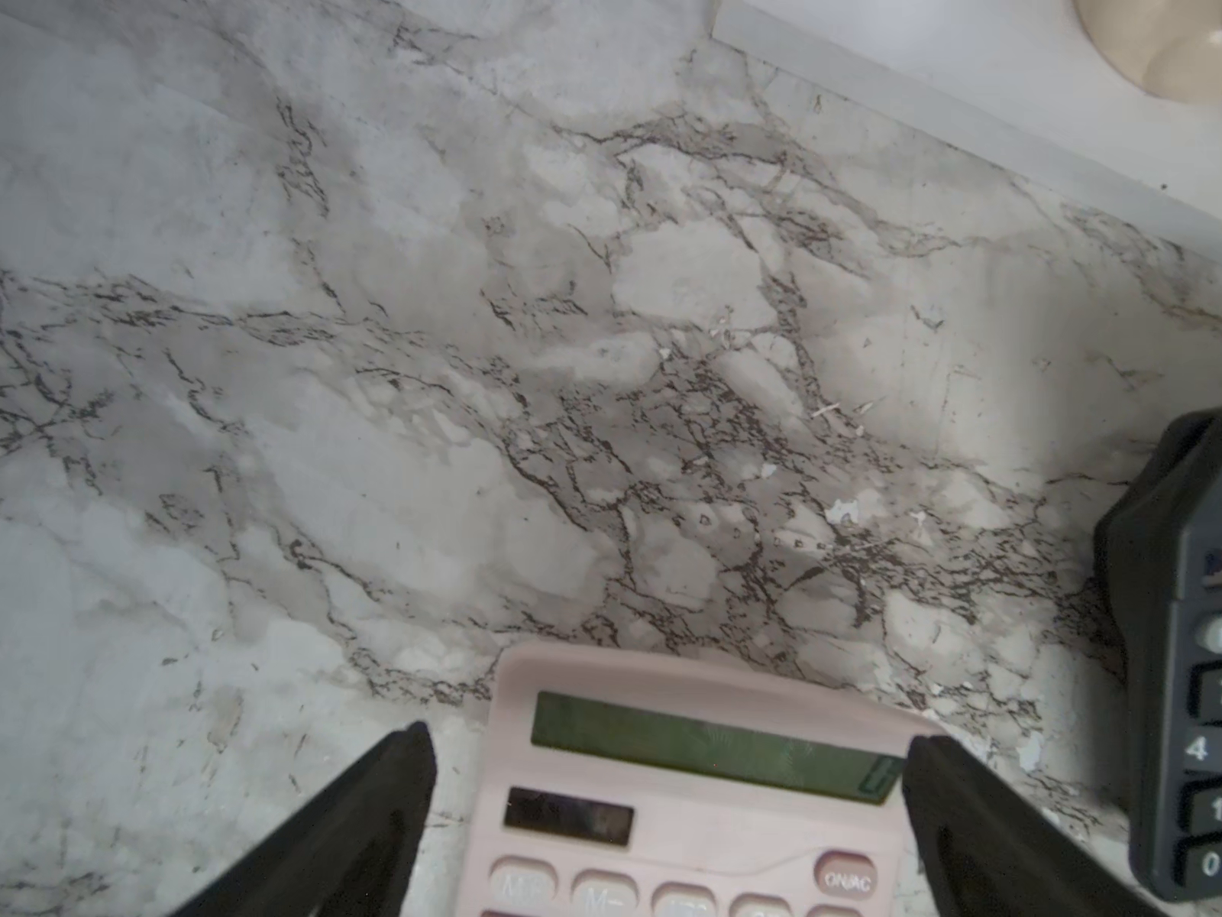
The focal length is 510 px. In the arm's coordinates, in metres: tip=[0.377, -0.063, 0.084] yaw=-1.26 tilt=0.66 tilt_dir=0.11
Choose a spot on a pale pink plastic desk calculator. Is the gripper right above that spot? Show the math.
Pale pink plastic desk calculator: at (685, 788)
Where the gripper would land: (644, 709)
Gap right in the picture ≈ 0.011 m
Gap up in the picture ≈ -0.020 m
Picture right, in the arm's axes = (cos(yaw), sin(yaw)) = (cos(-1.26), sin(-1.26)) = (0.306, -0.952)
Picture up, in the arm's axes = (-sin(yaw), cos(yaw)) = (0.952, 0.306)
Move = gap right × picture right + gap up × picture up = 0.011 × (0.306, -0.952) + (-0.020) × (0.952, 0.306) = (-0.016, -0.017) m
New position = tip + move = (0.377, -0.063) + (-0.016, -0.017) = (0.361, -0.080) m
Length of the move = √((-0.016)² + (-0.017)²) = 0.023 m
Lined up (within 0.02 m)? 0.023 ≥ 0.02, so no
